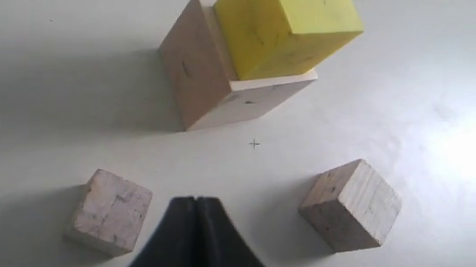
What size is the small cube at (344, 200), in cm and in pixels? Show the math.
Real size ≈ 7.3 cm
Opposite edges: (319, 176), (384, 240)
Size in pixels = √((384 - 319)² + (240 - 176)²) = 91 px
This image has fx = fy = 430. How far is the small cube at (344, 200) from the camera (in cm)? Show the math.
Depth = focal length × real size / size in pixels = 430 × 7.3 / 91 = 34.5 cm
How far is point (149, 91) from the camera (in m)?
0.348
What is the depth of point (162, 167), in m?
0.328
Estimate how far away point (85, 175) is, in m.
0.301
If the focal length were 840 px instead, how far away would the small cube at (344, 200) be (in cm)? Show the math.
Depth = focal length × real size / size in pixels = 840 × 7.3 / 91 = 67.4 cm
